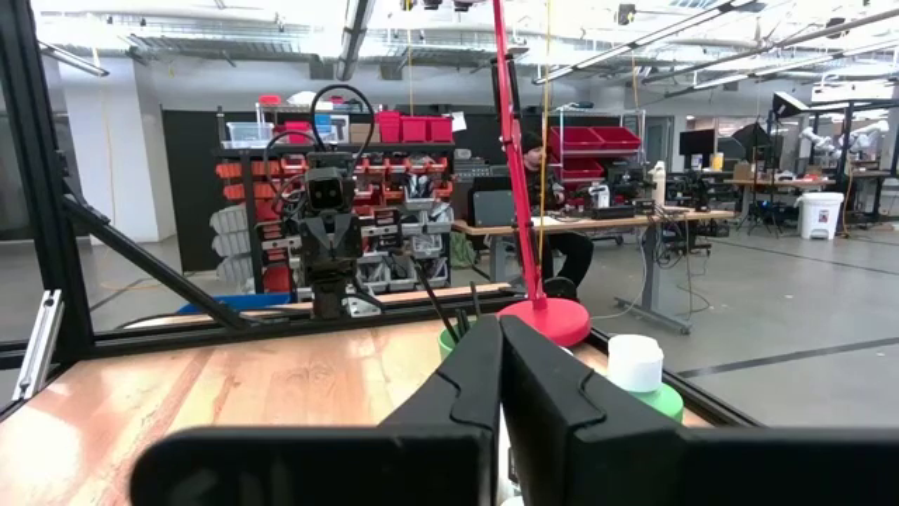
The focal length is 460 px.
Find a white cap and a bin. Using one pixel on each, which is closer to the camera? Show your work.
White cap: at (635, 352), depth ≈ 23.2 cm
Bin: at (819, 204), depth ≈ 492.7 cm
Comparison: 23.2 < 492.7
Closer: white cap
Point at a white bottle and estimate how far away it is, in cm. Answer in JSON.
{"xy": [656, 170], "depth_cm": 294.1}
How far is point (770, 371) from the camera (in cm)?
221.7
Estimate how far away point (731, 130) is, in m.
5.23
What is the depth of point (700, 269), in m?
4.06
